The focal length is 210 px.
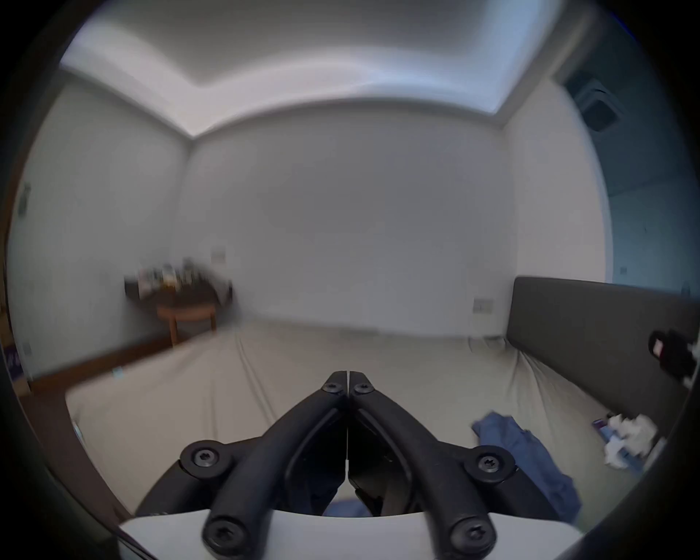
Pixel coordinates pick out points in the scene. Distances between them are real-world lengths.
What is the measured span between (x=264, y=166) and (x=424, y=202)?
4.394 feet

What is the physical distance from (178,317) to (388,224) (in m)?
1.517

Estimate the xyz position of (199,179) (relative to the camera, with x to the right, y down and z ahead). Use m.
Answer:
(-1.546, -1.041, 1.601)

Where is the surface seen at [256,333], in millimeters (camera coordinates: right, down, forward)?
(-581, 322, 1180)

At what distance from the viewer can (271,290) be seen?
154.7 centimetres

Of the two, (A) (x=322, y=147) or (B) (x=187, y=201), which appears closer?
(A) (x=322, y=147)

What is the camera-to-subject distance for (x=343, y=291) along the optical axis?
1477mm

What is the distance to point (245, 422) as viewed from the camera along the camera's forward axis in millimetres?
455

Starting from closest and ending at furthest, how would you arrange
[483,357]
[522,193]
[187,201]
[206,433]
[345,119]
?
[206,433], [483,357], [522,193], [345,119], [187,201]

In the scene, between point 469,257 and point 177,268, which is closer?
point 469,257

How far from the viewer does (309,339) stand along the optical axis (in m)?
1.183

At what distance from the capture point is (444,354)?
1079 mm

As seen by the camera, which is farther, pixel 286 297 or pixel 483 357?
pixel 286 297

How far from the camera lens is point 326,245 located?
147.2 centimetres

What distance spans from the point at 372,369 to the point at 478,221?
128.4 centimetres

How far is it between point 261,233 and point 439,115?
1831 mm

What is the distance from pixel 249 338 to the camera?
108.6 cm

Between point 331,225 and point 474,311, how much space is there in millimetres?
1240

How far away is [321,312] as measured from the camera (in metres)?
1.509

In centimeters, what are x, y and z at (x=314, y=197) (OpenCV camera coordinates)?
(-26.5, -62.7, 146.6)

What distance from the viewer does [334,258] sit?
1471mm

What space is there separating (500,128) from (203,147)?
9.913 feet

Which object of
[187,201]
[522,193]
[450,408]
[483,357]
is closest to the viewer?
[450,408]
